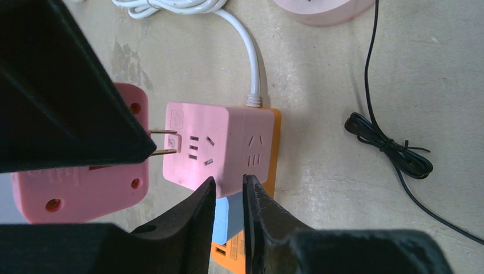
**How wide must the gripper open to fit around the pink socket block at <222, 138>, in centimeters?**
about 4.8 cm

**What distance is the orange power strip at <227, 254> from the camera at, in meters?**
about 0.236 m

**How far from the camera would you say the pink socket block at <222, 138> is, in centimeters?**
about 15.1 cm

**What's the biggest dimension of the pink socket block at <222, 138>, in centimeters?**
about 8.0 cm

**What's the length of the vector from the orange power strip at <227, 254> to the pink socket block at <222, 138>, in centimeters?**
about 14.1 cm

